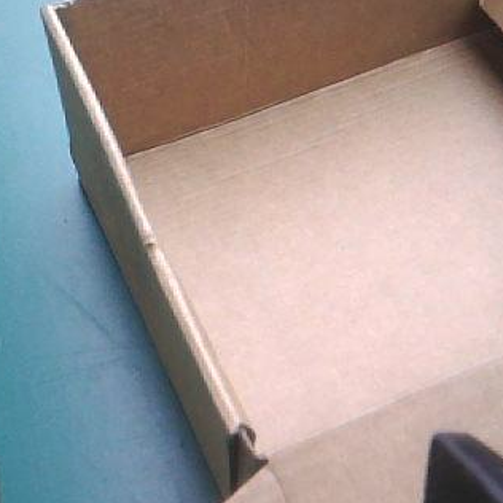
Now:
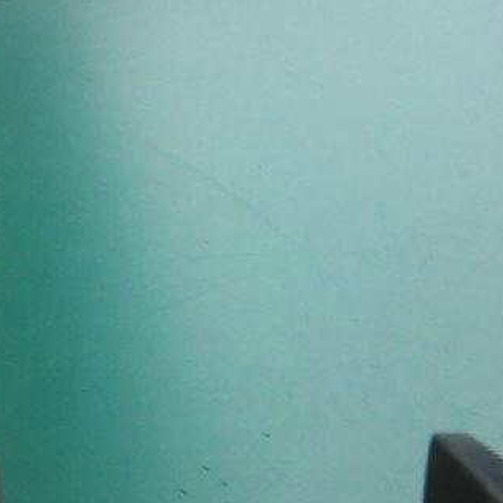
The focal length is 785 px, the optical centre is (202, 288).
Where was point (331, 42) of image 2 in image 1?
hidden
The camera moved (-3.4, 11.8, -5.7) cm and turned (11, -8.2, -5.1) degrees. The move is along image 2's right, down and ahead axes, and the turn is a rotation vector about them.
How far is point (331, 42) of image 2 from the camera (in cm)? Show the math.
Match in image 1: hidden, so can't triangulate
Depth: about 47.2 cm
